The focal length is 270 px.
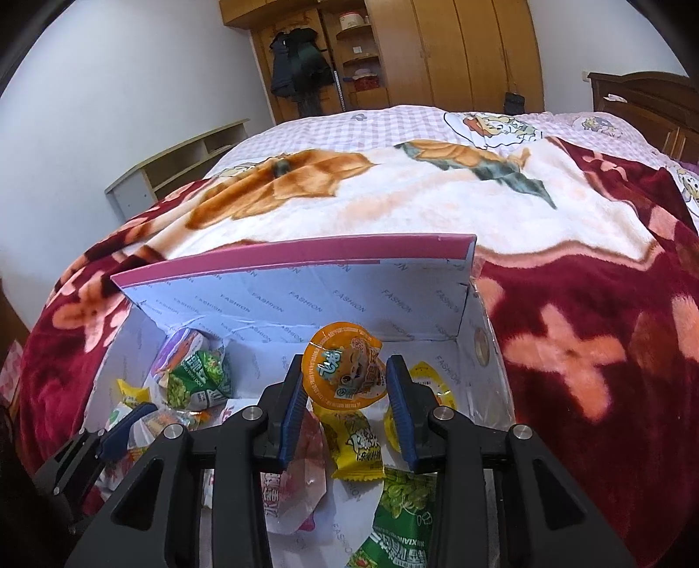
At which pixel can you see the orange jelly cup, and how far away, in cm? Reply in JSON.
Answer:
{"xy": [345, 372], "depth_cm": 10.5}

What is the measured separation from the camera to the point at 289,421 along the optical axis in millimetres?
77

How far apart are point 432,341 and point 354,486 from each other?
102mm

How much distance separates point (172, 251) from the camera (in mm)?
376

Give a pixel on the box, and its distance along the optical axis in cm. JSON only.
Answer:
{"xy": [306, 302], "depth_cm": 15.6}

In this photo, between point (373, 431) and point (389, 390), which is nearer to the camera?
point (389, 390)

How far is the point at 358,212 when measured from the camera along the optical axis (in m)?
0.324

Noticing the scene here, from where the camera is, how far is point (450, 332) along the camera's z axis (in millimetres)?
157

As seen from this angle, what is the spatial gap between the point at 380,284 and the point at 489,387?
73 millimetres

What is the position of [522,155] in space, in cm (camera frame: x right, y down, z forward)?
(36.1, -29.0, 42.6)

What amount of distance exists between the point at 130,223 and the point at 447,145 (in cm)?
67.5

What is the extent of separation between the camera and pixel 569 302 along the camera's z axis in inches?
6.30

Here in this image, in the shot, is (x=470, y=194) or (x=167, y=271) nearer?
(x=167, y=271)

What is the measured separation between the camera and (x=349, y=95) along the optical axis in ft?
7.554

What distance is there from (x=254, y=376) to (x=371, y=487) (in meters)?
0.111

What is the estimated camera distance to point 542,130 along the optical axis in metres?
0.505

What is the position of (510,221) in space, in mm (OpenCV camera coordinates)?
(188, -84, 268)

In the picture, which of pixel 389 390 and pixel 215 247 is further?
pixel 215 247

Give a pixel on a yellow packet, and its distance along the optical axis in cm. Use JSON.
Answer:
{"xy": [356, 441], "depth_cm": 11.2}

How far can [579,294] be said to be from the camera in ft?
0.525

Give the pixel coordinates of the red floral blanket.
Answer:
(590, 350)
